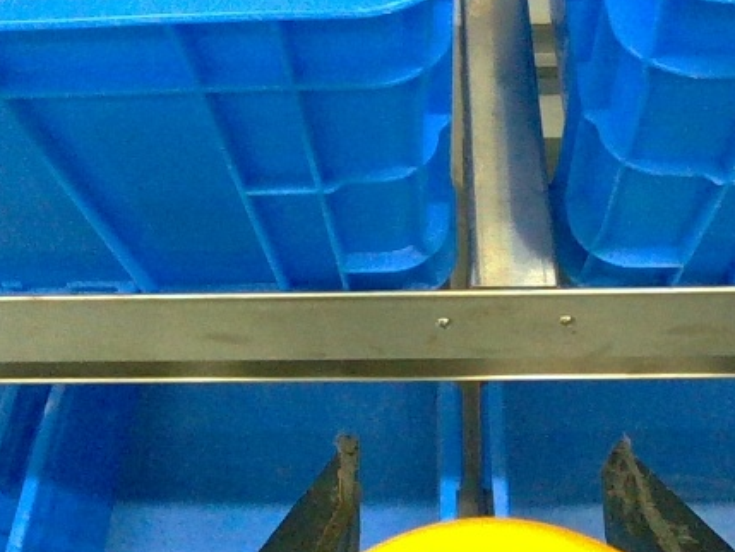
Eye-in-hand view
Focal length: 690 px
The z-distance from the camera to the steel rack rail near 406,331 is 0.318m.
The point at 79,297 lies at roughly 0.305m from the camera.
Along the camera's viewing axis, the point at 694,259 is 0.271m out.
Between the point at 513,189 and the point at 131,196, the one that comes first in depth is the point at 131,196.
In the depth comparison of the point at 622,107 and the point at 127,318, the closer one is the point at 622,107.
